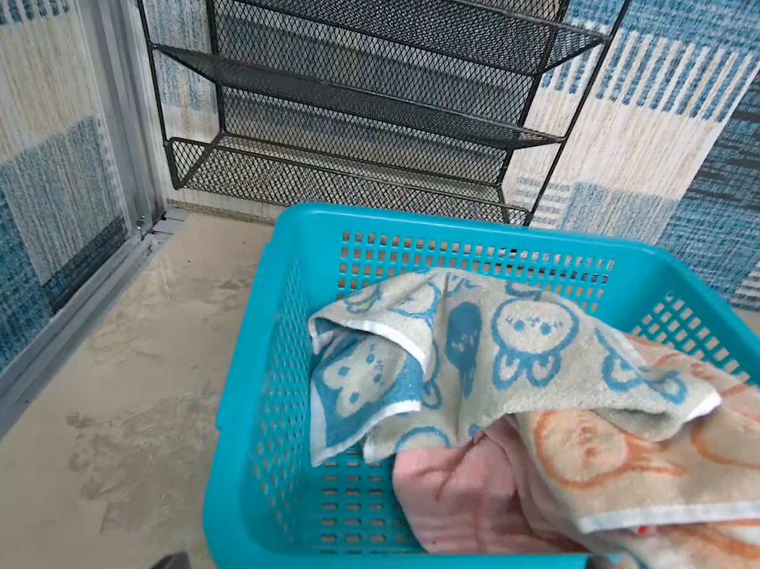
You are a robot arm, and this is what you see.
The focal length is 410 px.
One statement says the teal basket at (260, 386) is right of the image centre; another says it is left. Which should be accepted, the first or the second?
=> the second
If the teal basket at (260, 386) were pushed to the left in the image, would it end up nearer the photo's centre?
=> no
